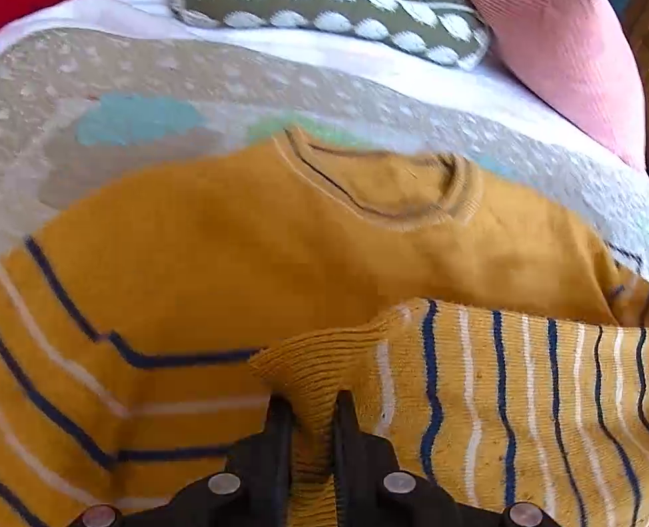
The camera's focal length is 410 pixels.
depth check: the point at (588, 226) vs the point at (383, 40), which is farther
Probably the point at (383, 40).
camera to the point at (100, 78) distance pls
Measure in inches.
About 11.0 in.
Any idea how far the point at (100, 78) is from the point at (262, 284) in inches?
Around 9.6 in.
What's the as-the-crow-flies distance from the point at (588, 226) to the point at (6, 330) in inches?
Best guess: 15.6 in.
The point at (479, 496) closer than the point at (262, 284)?
yep
distance the point at (299, 246) and the point at (479, 496)
Measure in inches.
Roughly 5.8 in.
Range to the point at (6, 330) in inches?
It's 5.7 in away.
